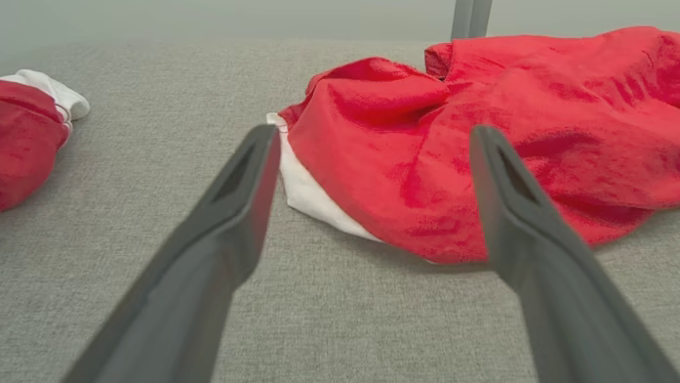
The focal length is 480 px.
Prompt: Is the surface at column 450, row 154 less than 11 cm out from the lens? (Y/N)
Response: N

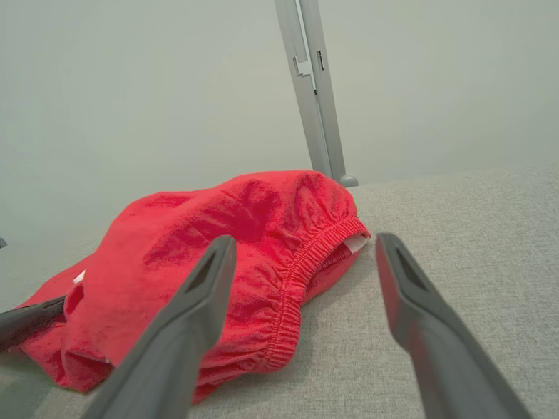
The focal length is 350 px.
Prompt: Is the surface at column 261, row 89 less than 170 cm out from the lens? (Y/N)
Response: Y

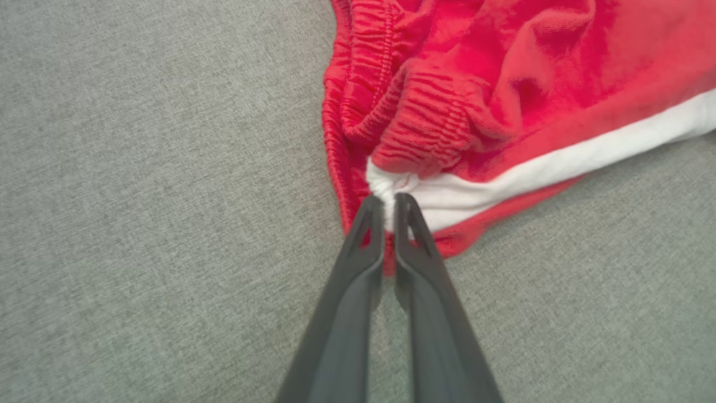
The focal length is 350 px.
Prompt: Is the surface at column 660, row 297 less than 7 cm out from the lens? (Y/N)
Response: N

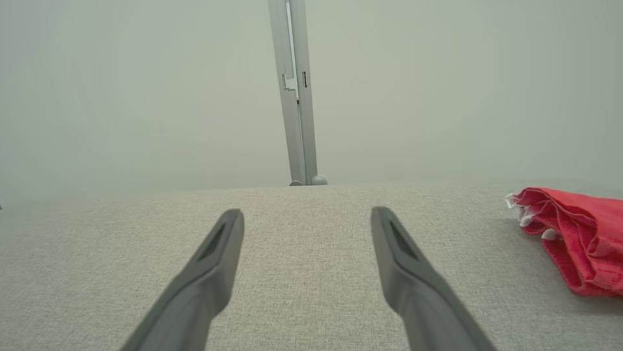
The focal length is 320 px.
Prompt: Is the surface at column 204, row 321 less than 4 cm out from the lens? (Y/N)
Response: N

